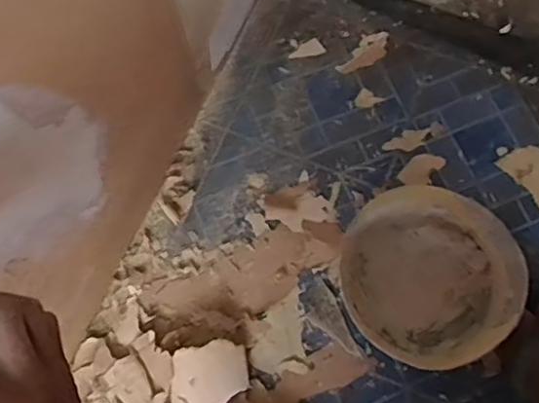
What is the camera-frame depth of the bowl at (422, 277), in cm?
67.5
